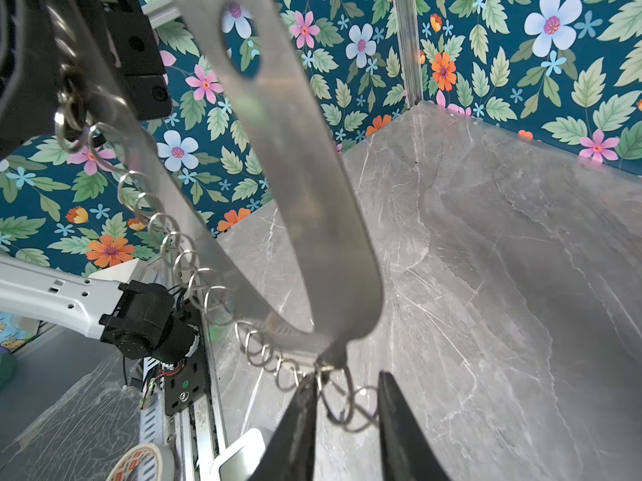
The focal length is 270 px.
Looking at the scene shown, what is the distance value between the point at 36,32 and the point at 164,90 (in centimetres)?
8.1

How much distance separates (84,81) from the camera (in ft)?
0.33

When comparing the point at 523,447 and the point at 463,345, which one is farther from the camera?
the point at 463,345

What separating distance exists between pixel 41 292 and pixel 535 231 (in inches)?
26.68

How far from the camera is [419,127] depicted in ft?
2.18

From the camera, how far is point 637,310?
0.29 meters

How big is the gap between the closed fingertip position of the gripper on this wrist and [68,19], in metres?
0.14

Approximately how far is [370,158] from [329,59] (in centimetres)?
25.0

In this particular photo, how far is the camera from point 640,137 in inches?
14.43

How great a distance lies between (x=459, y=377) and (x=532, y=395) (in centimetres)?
7.5

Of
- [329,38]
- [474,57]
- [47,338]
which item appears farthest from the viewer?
[47,338]

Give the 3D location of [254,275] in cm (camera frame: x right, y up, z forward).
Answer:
(-12.9, -6.5, 56.3)

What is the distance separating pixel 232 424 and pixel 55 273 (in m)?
0.30

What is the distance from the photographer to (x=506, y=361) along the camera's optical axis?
312mm

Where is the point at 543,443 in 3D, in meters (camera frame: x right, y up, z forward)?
(0.227, -0.195, 0.261)

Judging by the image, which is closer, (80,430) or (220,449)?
(220,449)

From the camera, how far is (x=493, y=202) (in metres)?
0.45

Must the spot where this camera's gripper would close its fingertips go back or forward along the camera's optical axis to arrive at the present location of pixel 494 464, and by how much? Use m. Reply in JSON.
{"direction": "forward", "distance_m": 0.172}

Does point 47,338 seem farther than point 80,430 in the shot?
Yes

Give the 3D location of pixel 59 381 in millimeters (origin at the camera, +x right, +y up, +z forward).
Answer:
(-496, -252, 579)

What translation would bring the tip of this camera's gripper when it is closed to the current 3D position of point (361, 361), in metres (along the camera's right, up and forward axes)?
(0.052, -0.112, 0.285)

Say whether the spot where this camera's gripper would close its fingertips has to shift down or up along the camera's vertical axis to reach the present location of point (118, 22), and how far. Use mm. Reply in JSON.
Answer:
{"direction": "up", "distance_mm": 151}

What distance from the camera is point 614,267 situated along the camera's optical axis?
32.1cm

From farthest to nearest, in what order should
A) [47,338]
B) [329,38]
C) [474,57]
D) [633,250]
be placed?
[47,338], [329,38], [474,57], [633,250]

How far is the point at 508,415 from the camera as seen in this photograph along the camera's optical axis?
0.932ft

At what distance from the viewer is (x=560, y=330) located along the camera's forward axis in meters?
0.31

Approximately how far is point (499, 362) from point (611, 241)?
0.23 m
